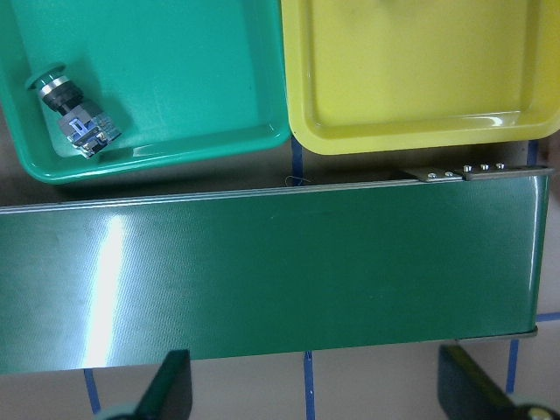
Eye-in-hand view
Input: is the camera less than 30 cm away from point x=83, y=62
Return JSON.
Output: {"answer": false}
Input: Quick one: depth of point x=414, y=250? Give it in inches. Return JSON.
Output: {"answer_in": 13.9}
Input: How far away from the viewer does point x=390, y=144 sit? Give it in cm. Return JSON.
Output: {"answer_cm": 36.8}
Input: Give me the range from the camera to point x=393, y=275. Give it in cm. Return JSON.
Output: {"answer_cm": 35.8}
